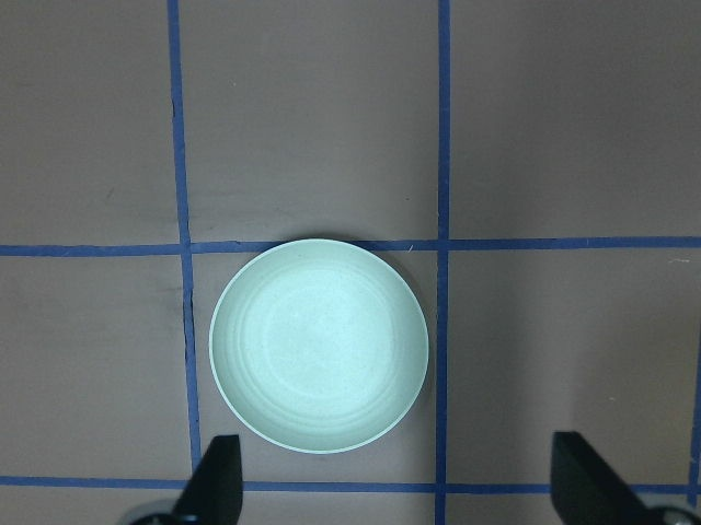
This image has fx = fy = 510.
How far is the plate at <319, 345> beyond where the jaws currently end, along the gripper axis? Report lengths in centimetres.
Roughly 31.9 centimetres.

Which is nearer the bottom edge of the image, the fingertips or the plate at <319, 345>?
The fingertips.

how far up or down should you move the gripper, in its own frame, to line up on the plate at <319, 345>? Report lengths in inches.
Down by 2.1 inches.

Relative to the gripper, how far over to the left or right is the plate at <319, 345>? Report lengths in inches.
Left by 1.8 inches.

